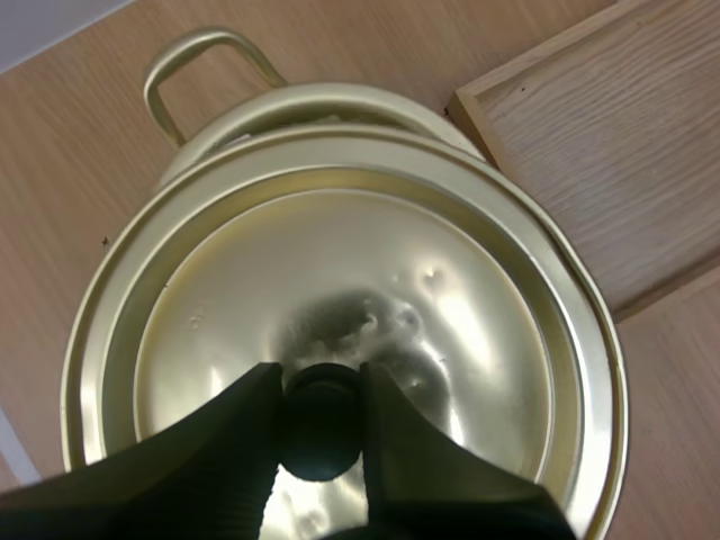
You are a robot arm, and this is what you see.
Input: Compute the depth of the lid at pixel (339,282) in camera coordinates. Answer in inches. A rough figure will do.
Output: 5 in.
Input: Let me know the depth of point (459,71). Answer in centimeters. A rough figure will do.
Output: 26 cm.
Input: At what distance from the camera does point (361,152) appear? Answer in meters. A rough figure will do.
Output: 0.13 m.
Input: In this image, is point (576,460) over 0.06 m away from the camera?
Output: Yes.
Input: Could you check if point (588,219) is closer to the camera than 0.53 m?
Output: Yes.
